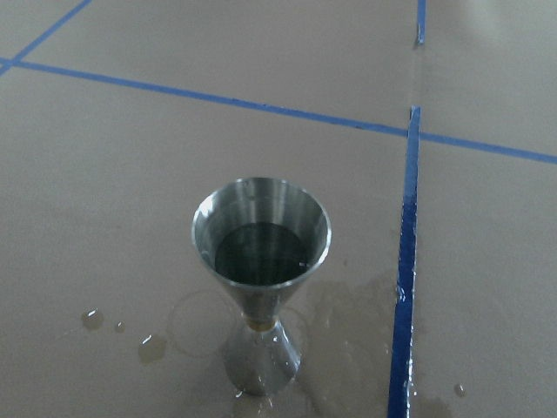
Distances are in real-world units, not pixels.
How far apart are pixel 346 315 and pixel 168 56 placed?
0.333 meters

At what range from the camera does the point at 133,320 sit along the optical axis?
0.240 meters

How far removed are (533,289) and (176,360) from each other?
22.5 centimetres

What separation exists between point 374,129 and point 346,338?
0.197 meters

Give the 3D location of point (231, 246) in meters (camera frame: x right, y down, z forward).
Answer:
(-0.019, 0.014, 0.162)

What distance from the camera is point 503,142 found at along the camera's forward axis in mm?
352

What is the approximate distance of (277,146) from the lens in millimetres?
341

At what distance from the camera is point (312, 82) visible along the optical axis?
1.325 ft

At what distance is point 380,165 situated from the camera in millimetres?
330

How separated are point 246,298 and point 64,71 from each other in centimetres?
37.9

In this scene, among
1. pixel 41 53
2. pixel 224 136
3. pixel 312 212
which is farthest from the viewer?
pixel 41 53

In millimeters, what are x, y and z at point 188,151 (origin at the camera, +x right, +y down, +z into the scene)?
(-75, -50, 336)

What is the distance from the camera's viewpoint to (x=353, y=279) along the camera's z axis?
260mm

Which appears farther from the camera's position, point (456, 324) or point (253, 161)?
point (253, 161)

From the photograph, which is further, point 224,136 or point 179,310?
point 224,136

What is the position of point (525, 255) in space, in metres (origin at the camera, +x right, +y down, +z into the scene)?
(0.168, 0.030, 0.276)

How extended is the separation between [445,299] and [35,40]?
486 millimetres

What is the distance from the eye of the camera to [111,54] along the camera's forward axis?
42.9cm

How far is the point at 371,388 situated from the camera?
217mm

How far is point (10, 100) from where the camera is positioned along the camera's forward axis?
1.233 feet

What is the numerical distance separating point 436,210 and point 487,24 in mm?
325

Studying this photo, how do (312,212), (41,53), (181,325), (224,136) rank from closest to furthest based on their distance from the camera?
(312,212)
(181,325)
(224,136)
(41,53)

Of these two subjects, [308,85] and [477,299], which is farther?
[308,85]
